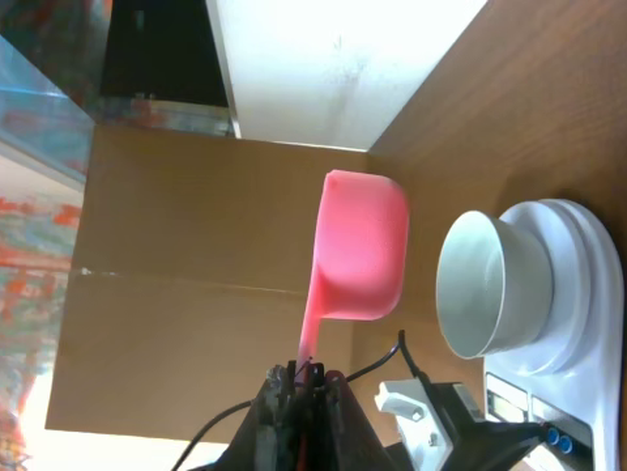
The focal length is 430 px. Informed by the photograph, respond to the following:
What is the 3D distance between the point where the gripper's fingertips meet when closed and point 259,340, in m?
1.06

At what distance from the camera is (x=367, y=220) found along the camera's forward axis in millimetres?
111

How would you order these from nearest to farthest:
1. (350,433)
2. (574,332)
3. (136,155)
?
(350,433), (574,332), (136,155)

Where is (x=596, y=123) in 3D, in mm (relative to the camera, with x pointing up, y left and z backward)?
(90, -227, -336)

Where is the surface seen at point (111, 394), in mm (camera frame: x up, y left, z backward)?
(-401, 510, -1067)

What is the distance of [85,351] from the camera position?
1082 mm

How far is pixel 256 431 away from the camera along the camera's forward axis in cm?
6.6

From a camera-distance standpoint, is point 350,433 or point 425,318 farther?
point 425,318

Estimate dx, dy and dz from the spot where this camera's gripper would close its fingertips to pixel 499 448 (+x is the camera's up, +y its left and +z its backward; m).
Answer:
(-0.120, -0.135, -0.211)

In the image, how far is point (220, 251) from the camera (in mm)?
1141

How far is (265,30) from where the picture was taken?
681mm

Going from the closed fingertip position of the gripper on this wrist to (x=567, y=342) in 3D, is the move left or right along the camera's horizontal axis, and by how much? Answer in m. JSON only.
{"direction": "right", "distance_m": 0.178}

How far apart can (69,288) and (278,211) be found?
23.04 inches

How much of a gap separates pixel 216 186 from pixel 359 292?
3.619ft

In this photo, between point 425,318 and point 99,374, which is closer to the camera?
point 425,318

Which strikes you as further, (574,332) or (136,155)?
(136,155)

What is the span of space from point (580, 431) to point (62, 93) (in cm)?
123.9

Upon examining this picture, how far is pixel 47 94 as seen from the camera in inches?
42.83

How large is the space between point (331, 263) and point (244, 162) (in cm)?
111.1

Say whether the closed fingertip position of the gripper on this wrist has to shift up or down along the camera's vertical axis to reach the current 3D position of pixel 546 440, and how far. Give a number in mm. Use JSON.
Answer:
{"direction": "down", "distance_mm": 126}

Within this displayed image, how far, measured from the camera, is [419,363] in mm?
657

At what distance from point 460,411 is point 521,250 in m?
0.12

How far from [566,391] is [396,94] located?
0.66 metres

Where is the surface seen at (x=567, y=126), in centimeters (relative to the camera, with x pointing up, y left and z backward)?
(9.6, -22.4, -37.0)

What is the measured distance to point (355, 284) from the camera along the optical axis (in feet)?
0.36

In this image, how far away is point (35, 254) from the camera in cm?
233.6

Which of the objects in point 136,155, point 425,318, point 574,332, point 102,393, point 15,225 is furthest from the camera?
point 15,225
